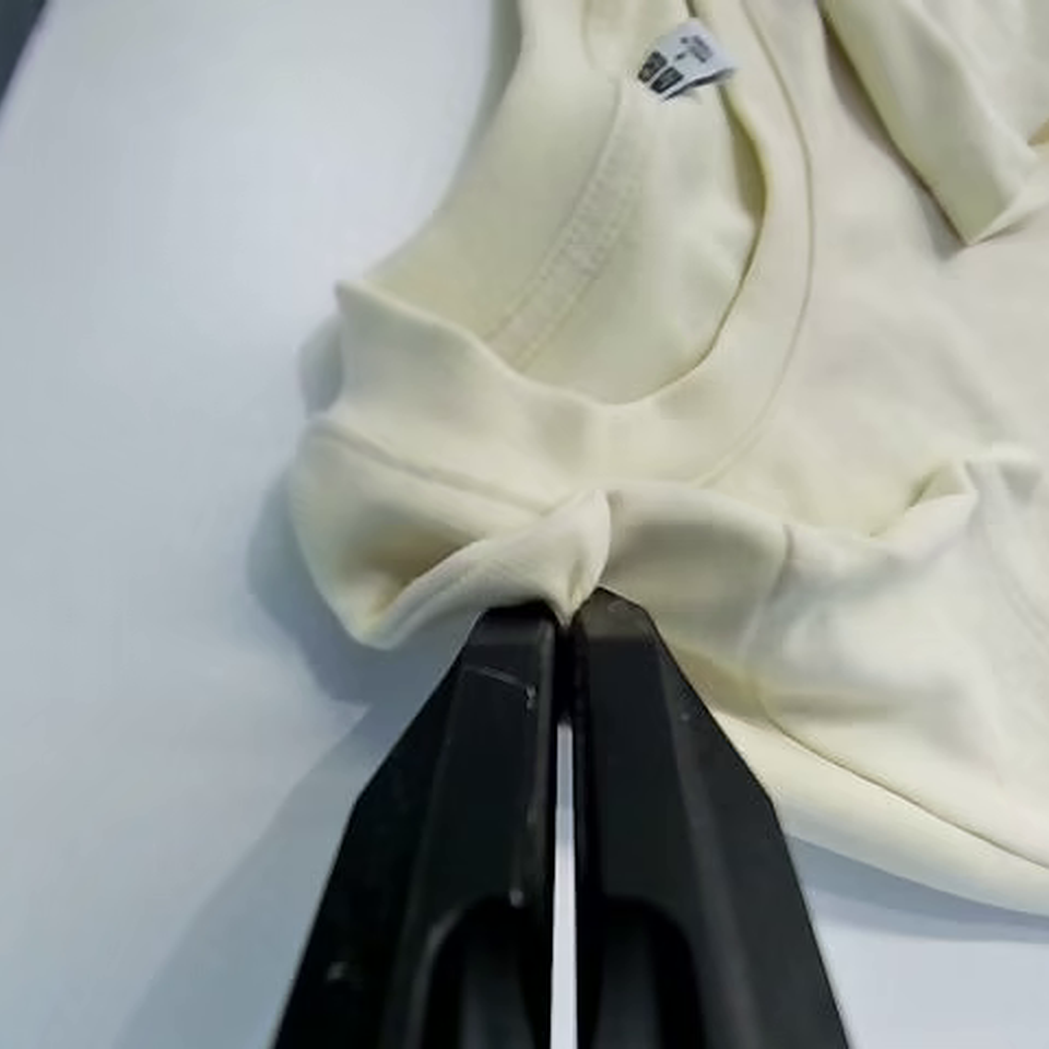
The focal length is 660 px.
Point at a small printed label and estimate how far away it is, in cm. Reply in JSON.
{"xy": [687, 60], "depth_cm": 12.5}
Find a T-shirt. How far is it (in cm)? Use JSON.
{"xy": [851, 355], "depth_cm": 13.9}
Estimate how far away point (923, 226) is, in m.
0.16
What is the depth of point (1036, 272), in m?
0.18
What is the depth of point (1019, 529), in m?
0.16
